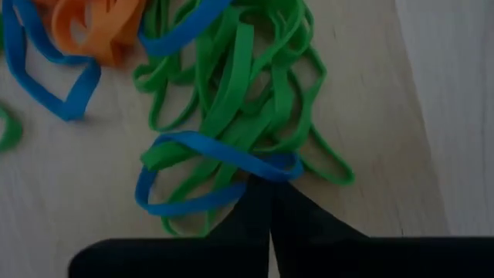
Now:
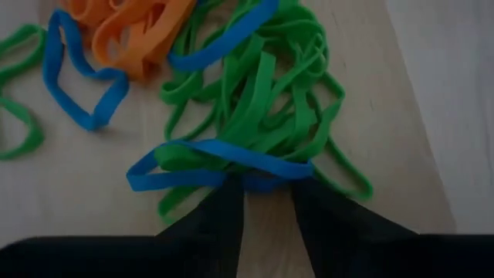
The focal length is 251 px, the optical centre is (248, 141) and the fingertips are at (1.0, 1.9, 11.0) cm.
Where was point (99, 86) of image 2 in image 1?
[70, 71]
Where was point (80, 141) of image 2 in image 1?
[61, 131]
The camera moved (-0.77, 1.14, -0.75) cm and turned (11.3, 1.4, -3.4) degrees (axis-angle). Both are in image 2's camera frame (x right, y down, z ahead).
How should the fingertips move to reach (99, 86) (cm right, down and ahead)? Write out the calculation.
Same point in image 1: (70, 71)
Lens distortion: small
Without the rotation = (70, 71) rotated by (-11.3, -1.4, 3.4) degrees = (71, 111)
Parallax in x = 71 - 99 = -28 px
Pixels from centre = 71 - 248 = -177 px
Depth = (focal length * move right - pixels from centre * move ahead) / parallax = (251 * (-0.77) - (-177) * (-0.75)) / (-28) = (-193.27 - 132.75) / (-28) = -326.02 / (-28) = 11.6 cm
Right of the camera = (x - centre x) * depth / focal length = (99 - 248) * 11.6 / 251 = -6.9 cm
Down from the camera = (y - centre y) * depth / focal length = (86 - 141) * 11.6 / 251 = -2.5 cm
Offset = (right, down, depth) - fingertips = (-6.9, -2.5, 11.6) - (1.0, 1.9, 11.0) = (-7.9, -4.4, 0.6) cm
If I closed now, would that point be between the fingertips? no
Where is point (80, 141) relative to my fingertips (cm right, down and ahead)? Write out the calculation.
Same point in image 1: (61, 131)
Lens distortion: small
Without the rotation = (61, 131) rotated by (-11.3, -1.4, 3.4) degrees = (49, 169)
Parallax in x = 49 - 80 = -31 px
Pixels from centre = 49 - 248 = -199 px
Depth = (focal length * move right - pixels from centre * move ahead) / parallax = (251 * (-0.77) - (-199) * (-0.75)) / (-31) = (-193.27 - 149.25) / (-31) = -342.52 / (-31) = 11.0 cm
Right of the camera = (x - centre x) * depth / focal length = (80 - 248) * 11.0 / 251 = -7.4 cm
Down from the camera = (y - centre y) * depth / focal length = (141 - 141) * 11.0 / 251 = 0.0 cm
Offset = (right, down, depth) - fingertips = (-7.4, 0.0, 11.0) - (1.0, 1.9, 11.0) = (-8.4, -1.9, 0.0) cm
If I closed now, would that point be between the fingertips? no
